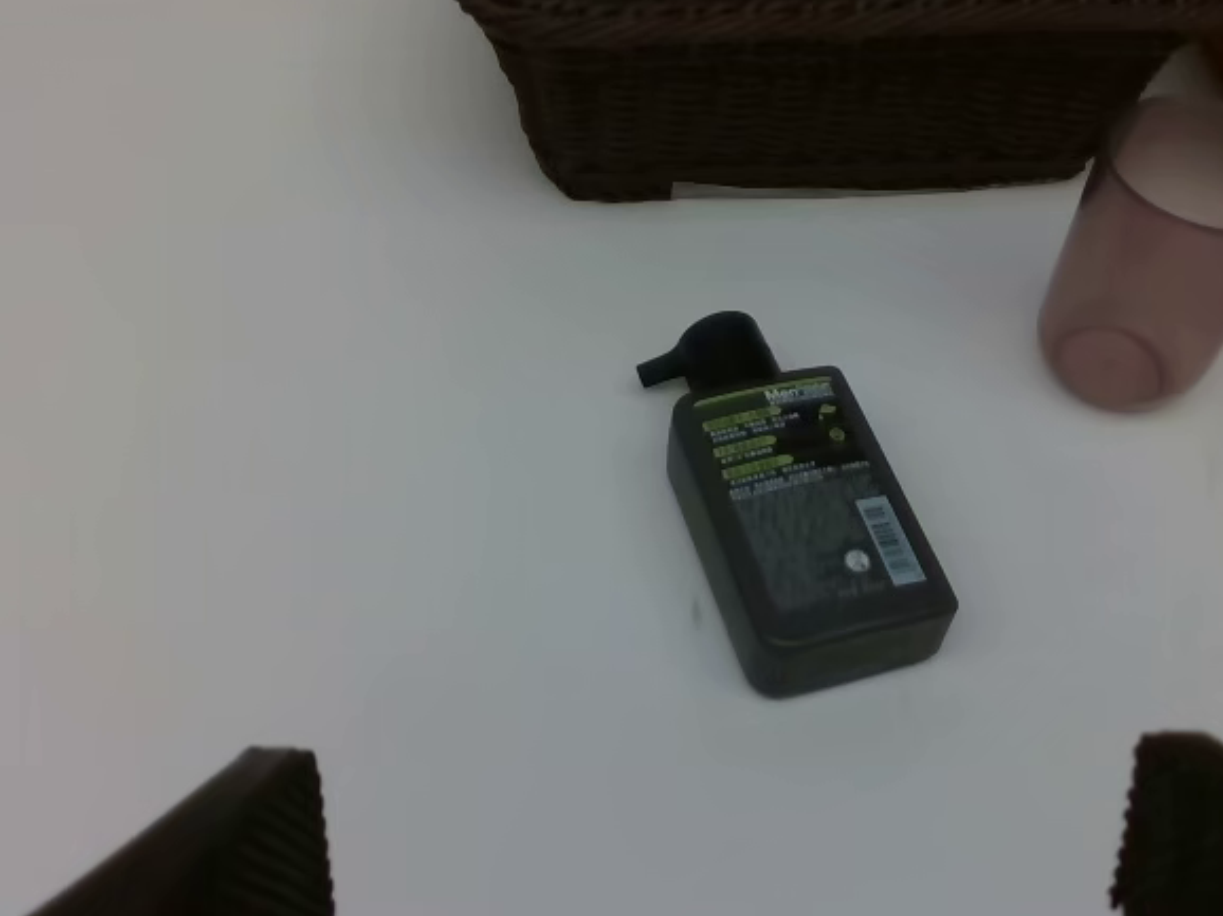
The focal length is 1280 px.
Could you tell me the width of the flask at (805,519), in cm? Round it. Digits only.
7

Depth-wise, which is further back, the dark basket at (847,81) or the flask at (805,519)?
dark basket

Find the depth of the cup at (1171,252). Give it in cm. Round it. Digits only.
41

